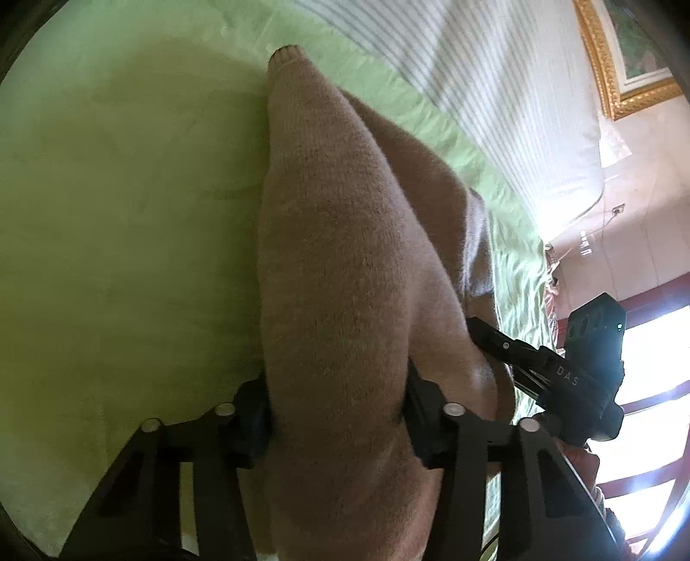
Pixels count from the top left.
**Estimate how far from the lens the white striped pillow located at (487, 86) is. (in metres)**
0.201 metres

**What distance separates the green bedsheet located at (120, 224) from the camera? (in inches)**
3.1 inches

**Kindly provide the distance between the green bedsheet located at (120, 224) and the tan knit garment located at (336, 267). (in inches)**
3.5 inches

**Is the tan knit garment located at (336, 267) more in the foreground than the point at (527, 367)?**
yes

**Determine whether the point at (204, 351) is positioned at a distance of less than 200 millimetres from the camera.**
yes

